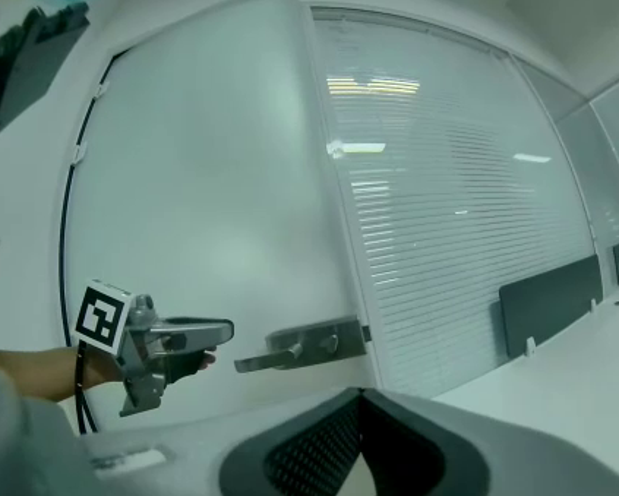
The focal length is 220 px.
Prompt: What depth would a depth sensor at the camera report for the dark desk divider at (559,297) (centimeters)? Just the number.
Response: 43.7

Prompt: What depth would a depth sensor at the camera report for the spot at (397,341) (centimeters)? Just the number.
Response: 48.0

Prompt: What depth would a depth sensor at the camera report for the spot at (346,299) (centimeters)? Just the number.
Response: 51.0

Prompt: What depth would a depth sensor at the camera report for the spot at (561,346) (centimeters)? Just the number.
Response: 34.9

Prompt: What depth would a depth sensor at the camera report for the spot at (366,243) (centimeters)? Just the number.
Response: 53.8

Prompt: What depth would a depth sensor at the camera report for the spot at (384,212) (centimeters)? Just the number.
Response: 55.8

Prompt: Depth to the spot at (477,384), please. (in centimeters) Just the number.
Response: 40.1

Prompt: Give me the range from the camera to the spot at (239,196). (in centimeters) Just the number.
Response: 56.7

